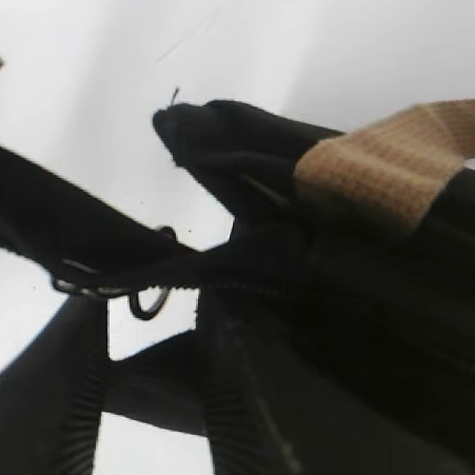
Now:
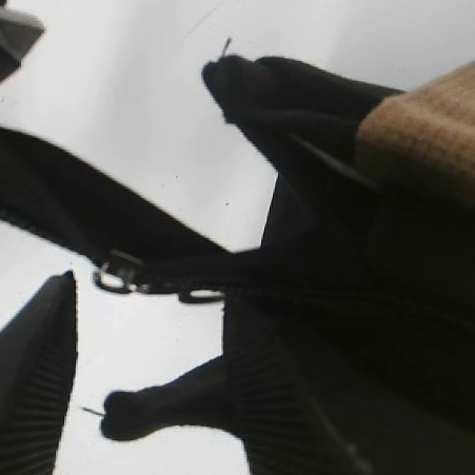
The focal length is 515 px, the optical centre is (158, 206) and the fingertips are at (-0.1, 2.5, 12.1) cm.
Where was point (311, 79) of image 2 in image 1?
[260, 121]
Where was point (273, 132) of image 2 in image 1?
[222, 173]
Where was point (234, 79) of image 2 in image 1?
[182, 126]
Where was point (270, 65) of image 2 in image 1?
[219, 108]
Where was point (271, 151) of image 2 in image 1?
[220, 192]
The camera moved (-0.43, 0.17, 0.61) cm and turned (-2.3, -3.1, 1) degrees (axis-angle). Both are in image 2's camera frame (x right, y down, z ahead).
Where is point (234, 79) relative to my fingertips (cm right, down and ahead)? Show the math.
Same point in image 1: (182, 126)
Lens distortion: small
Corrected for the turn = (182, 126) rotated by (2.3, 3.1, -1) degrees = (209, 104)
Shift in x = 209 - 234 = -25 px
Pixels from centre = 209 - 158 = 51 px
Depth = (focal length × move right - pixels from centre × move ahead) / shift = (515 × (-0.43) - 51 × 0.61) / (-25) = (-221.45 - 31.11) / (-25) = -252.56 / (-25) = 10.1 cm
Right of the camera = (x - centre x) × depth / focal length = (234 - 158) × 10.1 / 515 = 1.5 cm
Down from the camera = (y - centre y) × depth / focal length = (79 - 206) × 10.1 / 515 = -2.5 cm
From the fingertips = (right, down, depth) - fingertips = (1.5, -2.5, 10.1) - (-0.1, 2.5, 12.1) = (1.6, -5.0, -2.0) cm
Would the fingertips close on that exact spot? no
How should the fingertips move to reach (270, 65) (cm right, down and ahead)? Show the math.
Same point in image 1: (219, 108)
Lens distortion: small
Corrected for the turn = (219, 108) rotated by (2.3, 3.1, -1) degrees = (246, 84)
Shift in x = 246 - 270 = -24 px
Pixels from centre = 246 - 158 = 88 px
Depth = (focal length × move right - pixels from centre × move ahead) / shift = (515 × (-0.43) - 88 × 0.61) / (-24) = (-221.45 - 53.68) / (-24) = -275.13 / (-24) = 11.5 cm
Right of the camera = (x - centre x) × depth / focal length = (270 - 158) × 11.5 / 515 = 2.5 cm
Down from the camera = (y - centre y) × depth / focal length = (65 - 206) × 11.5 / 515 = -3.1 cm
From the fingertips = (right, down, depth) - fingertips = (2.5, -3.1, 11.5) - (-0.1, 2.5, 12.1) = (2.6, -5.6, -0.6) cm
Would the fingertips close on that exact spot? no
